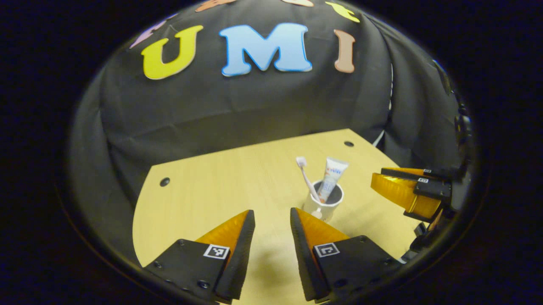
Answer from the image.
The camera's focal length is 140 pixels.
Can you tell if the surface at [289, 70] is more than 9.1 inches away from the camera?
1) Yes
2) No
1
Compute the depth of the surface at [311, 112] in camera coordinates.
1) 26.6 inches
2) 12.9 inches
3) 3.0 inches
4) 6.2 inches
1
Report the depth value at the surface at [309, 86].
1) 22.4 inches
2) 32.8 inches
1
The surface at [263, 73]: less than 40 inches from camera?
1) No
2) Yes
2
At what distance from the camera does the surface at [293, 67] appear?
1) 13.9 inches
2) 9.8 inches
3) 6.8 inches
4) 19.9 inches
4
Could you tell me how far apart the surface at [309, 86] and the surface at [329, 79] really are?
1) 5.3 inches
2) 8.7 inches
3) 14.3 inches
1
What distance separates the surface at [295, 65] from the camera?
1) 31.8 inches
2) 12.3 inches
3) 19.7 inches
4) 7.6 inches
3
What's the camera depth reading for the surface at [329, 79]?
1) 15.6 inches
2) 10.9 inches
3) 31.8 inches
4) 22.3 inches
4
